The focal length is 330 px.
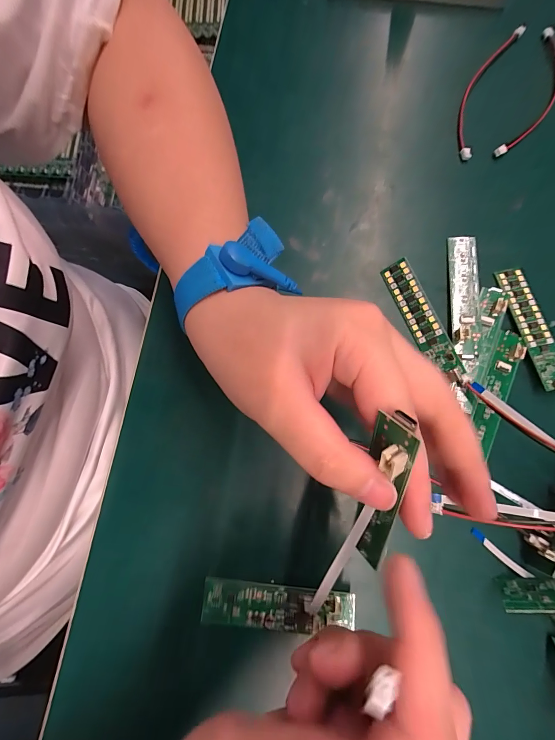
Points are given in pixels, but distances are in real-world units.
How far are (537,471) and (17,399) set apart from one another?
29.1 cm

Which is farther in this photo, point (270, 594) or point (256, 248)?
point (270, 594)

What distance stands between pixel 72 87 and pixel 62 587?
35.2 cm

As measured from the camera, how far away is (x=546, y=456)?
199 mm

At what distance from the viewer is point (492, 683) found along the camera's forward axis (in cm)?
18.5

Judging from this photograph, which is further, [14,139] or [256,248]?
[14,139]

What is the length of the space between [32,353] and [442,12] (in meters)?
0.40

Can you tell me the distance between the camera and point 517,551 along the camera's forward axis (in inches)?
7.59

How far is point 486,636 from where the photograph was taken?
190 mm

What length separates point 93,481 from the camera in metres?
0.25

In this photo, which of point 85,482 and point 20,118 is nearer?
point 20,118

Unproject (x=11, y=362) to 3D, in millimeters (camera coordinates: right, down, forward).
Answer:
(-123, -3, 153)

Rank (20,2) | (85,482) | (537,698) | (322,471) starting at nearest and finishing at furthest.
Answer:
(322,471) < (20,2) < (537,698) < (85,482)

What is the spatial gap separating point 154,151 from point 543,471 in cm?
29.1

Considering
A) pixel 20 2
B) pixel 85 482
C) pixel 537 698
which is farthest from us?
pixel 85 482

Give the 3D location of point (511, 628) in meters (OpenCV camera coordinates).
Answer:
(0.134, 0.148, 0.189)

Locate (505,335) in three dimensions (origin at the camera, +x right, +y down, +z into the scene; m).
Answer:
(0.145, -0.022, 0.211)

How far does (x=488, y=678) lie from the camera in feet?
0.61

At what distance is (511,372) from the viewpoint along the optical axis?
0.21m

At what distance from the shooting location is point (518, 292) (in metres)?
0.22

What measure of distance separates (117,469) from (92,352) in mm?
96

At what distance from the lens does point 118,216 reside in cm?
49.2

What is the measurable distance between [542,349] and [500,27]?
0.26 metres
